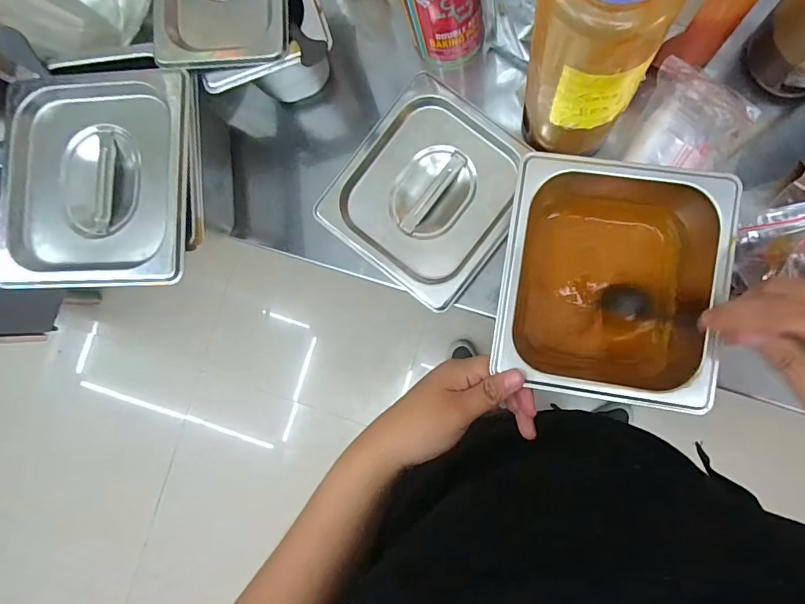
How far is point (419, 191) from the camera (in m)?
0.417
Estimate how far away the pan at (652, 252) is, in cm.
38.2
